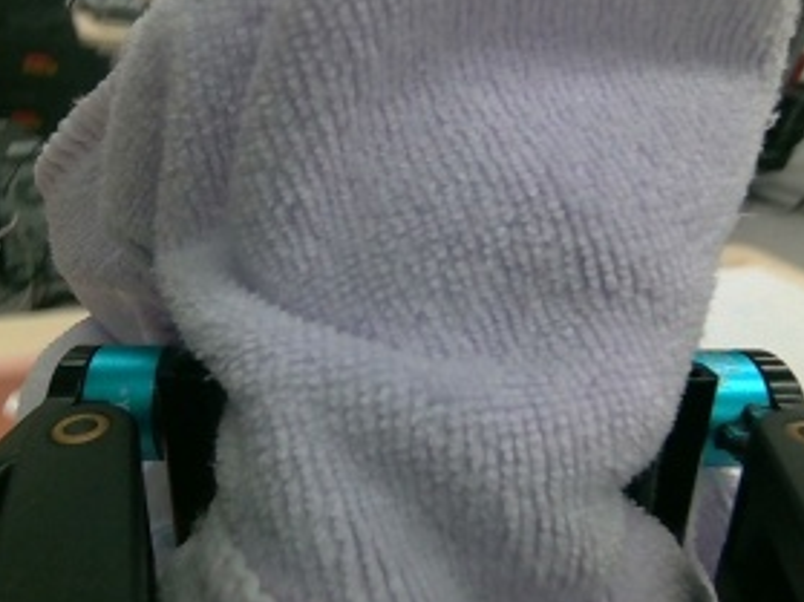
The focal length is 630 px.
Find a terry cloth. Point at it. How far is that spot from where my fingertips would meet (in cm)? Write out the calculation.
Where the fingertips would meet: pixel (399, 329), depth ≈ 11.4 cm
Terry cloth: pixel (427, 275), depth ≈ 6.4 cm
Ahead = object depth − fingertip depth = 6.4 − 11.4 = -5.0 cm
Right of the fingertips ≈ -0.1 cm
Down from the fingertips ≈ -0.9 cm
Straight-line distance = √(ahead² + right² + down²) = √((-5.0)² + (-0.1)² + (-0.9)²) = 5.1 cm
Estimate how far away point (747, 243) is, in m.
2.533
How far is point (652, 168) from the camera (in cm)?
6.4
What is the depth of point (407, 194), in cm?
6.5
